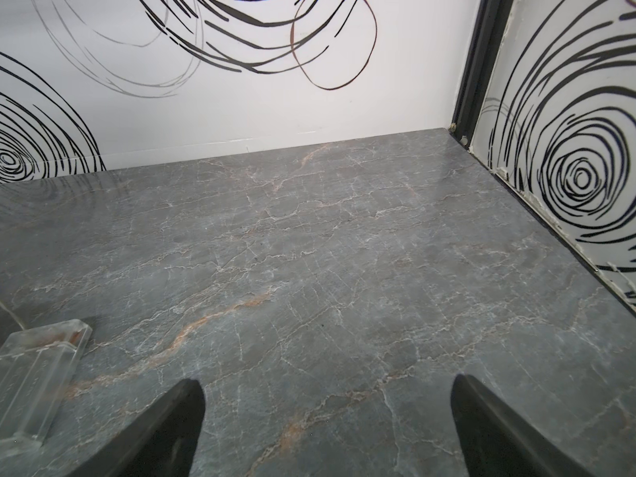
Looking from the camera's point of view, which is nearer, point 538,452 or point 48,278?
point 538,452

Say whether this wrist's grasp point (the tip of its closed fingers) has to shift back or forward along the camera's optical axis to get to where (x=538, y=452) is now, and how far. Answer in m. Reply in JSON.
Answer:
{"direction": "back", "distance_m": 0.036}

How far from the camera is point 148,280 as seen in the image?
263 millimetres

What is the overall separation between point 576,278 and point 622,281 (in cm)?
8.6

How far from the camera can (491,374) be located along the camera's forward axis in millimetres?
173

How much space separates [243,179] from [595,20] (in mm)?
409

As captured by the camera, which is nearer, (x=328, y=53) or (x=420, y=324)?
(x=420, y=324)

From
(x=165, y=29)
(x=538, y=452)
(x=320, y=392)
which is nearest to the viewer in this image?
(x=538, y=452)

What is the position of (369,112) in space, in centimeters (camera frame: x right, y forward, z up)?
(8.6, 44.1, 19.6)

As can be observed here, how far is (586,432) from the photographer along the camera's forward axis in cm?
14.8

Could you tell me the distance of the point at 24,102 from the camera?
41.3 centimetres

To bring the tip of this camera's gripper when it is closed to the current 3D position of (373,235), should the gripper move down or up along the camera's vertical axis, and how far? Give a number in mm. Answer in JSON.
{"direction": "up", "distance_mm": 53}

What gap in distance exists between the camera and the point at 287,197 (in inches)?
13.16

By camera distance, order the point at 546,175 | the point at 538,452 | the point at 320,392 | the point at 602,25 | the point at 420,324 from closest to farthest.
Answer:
the point at 538,452 → the point at 320,392 → the point at 420,324 → the point at 602,25 → the point at 546,175

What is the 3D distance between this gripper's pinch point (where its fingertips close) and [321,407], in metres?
0.09

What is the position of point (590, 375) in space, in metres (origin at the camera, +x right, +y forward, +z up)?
(0.176, 0.166, -0.082)

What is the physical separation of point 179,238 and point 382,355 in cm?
24.2

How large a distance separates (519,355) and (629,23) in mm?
283

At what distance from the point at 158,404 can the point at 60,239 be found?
351 millimetres

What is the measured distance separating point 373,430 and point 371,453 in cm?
1.1

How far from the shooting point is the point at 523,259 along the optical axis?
0.768ft

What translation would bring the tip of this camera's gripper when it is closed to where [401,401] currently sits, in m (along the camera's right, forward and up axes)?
(0.050, 0.073, -0.046)

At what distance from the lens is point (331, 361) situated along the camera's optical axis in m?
0.19

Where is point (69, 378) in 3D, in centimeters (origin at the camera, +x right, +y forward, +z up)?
(-18.3, 20.3, -9.6)

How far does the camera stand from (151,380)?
195 mm

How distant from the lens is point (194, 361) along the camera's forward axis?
0.20 metres

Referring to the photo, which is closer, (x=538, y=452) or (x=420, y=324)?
(x=538, y=452)
